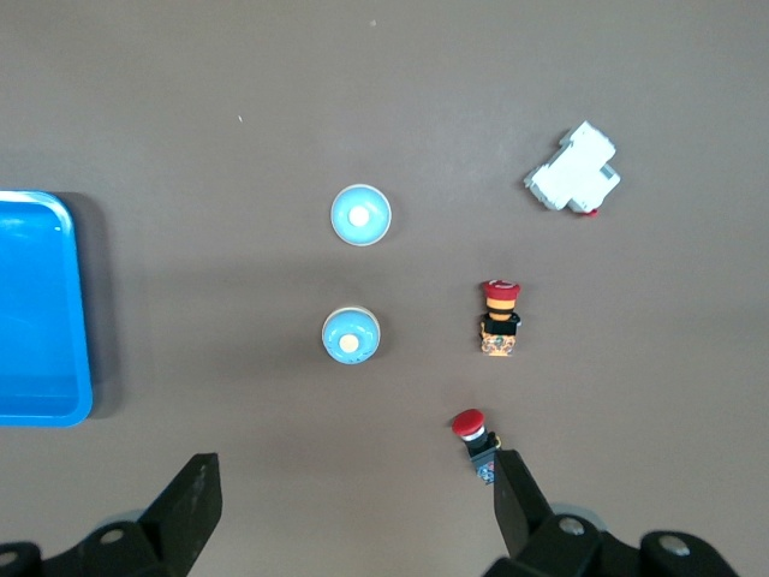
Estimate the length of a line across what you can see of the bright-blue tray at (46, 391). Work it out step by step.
Physical span ≈ 26.1 cm
Edge pixels: (46, 194), (46, 426)
Apparent span = 426 − 194 = 232 px
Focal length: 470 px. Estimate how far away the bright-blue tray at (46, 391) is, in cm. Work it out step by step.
Distance from the camera = focal length × physical span ÷ apparent span = 470 × 26.1 ÷ 232 = 52.9 cm
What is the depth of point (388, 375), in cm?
53.4
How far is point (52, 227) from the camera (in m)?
0.51
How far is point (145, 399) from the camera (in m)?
0.55
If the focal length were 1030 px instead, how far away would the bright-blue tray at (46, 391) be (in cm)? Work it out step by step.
Distance from the camera = focal length × physical span ÷ apparent span = 1030 × 26.1 ÷ 232 = 115.9 cm
